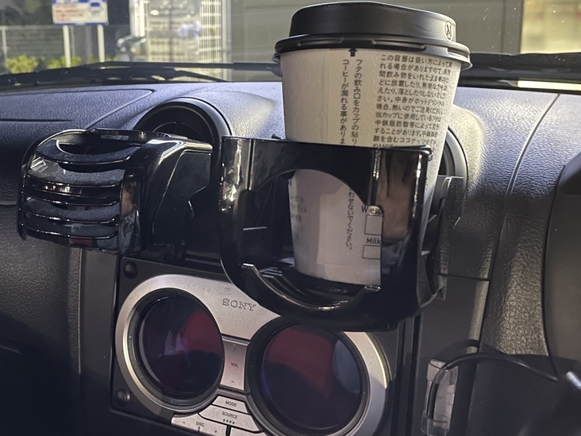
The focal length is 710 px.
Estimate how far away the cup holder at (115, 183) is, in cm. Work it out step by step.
Opposite edges: (22, 168), (204, 188)
Actual size ≈ 10.8 cm
Size in the image = √((204 - 22)² + (188 - 168)²) = 183 px
Depth = focal length · actual size / size in the image = 710 · 10.8 / 183 = 41.9 cm
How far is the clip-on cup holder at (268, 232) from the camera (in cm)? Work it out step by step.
Opposite edges: (217, 202), (460, 202)
Actual size ≈ 12.2 cm
Size in the image = 460 - 217 = 243 px
Depth = focal length · actual size / size in the image = 710 · 12.2 / 243 = 35.6 cm
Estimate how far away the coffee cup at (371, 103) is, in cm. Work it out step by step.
Opposite edges: (371, 2), (371, 286)
Actual size ≈ 13.6 cm
Size in the image = 286 - 2 = 284 px
Depth = focal length · actual size / size in the image = 710 · 13.6 / 284 = 34.0 cm
